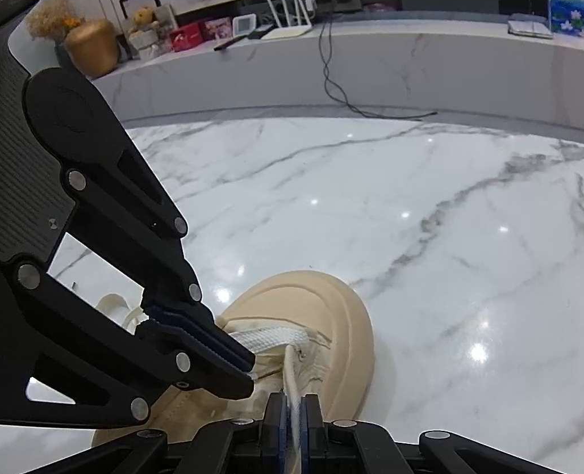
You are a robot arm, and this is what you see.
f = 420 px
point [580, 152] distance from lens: 405 mm
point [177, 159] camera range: 587 mm
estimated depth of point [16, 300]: 94 mm
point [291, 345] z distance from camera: 192 mm
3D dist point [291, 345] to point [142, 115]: 2258 mm
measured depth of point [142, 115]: 2169 mm
